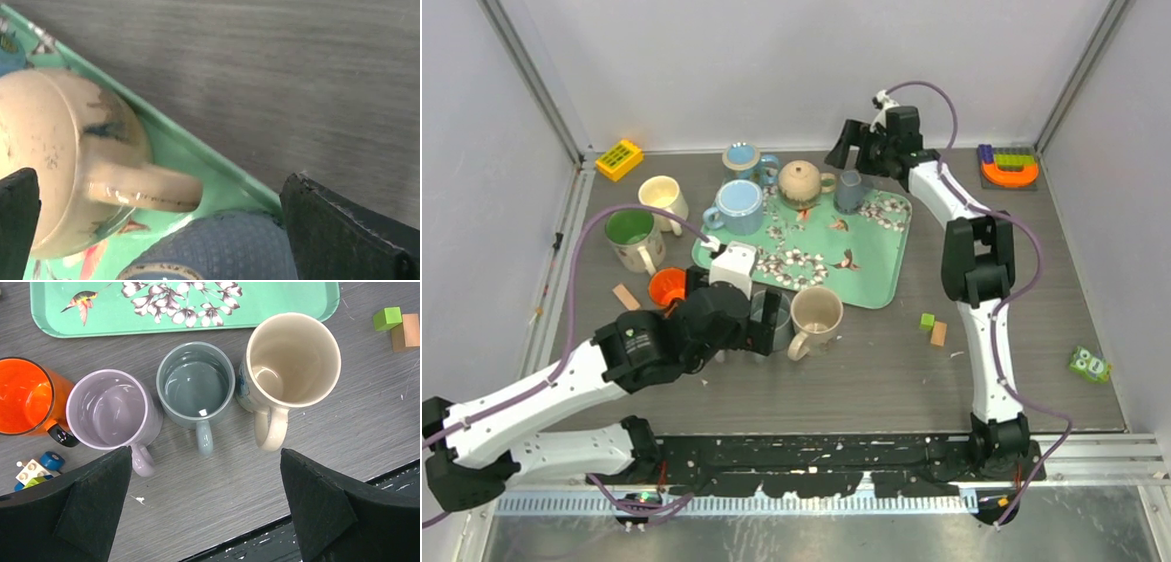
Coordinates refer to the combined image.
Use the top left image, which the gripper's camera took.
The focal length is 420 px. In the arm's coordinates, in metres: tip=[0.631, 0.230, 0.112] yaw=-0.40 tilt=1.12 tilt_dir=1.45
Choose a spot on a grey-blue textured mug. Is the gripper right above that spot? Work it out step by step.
Grey-blue textured mug: pixel (245, 264)
Going straight down, the gripper lands at: (236, 186)
Gap right in the picture ≈ 0.025 m
Gap up in the picture ≈ -0.029 m
Picture right, in the arm's axes = (cos(yaw), sin(yaw)) = (cos(-0.40), sin(-0.40)) = (0.921, -0.389)
Picture up, in the arm's axes = (-sin(yaw), cos(yaw)) = (0.389, 0.921)
Move = gap right × picture right + gap up × picture up = 0.025 × (0.921, -0.389) + (-0.029) × (0.389, 0.921) = (0.012, -0.036) m
New position = tip + move = (0.631, 0.230) + (0.012, -0.036) = (0.643, 0.194) m
Distance to move = √(0.012² + (-0.036)²) = 0.038 m
Lined up (within 0.02 m)? 0.038 ≥ 0.02, so no
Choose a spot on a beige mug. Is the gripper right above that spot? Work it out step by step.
Beige mug: pixel (44, 149)
Going straight down, the gripper lands at: (236, 186)
Gap right in the picture ≈ -0.059 m
Gap up in the picture ≈ 0.015 m
Picture right, in the arm's axes = (cos(yaw), sin(yaw)) = (cos(-0.40), sin(-0.40)) = (0.921, -0.389)
Picture up, in the arm's axes = (-sin(yaw), cos(yaw)) = (0.389, 0.921)
Move = gap right × picture right + gap up × picture up = -0.059 × (0.921, -0.389) + 0.015 × (0.389, 0.921) = (-0.049, 0.037) m
New position = tip + move = (0.631, 0.230) + (-0.049, 0.037) = (0.582, 0.267) m
Distance to move = √((-0.049)² + 0.037²) = 0.061 m
Lined up (within 0.02 m)? 0.061 ≥ 0.02, so no
